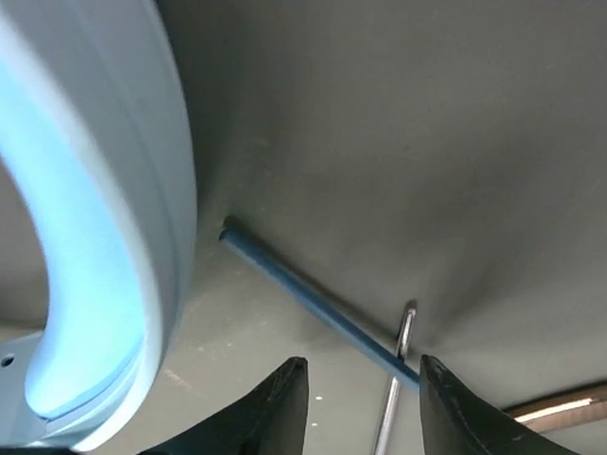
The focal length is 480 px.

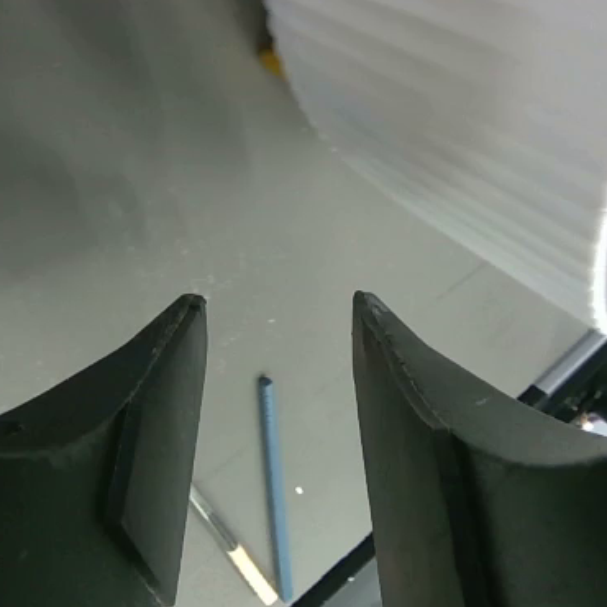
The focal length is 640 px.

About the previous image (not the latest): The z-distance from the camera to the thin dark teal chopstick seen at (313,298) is 0.14 m.
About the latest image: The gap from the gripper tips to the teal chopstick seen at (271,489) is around 0.16 m.
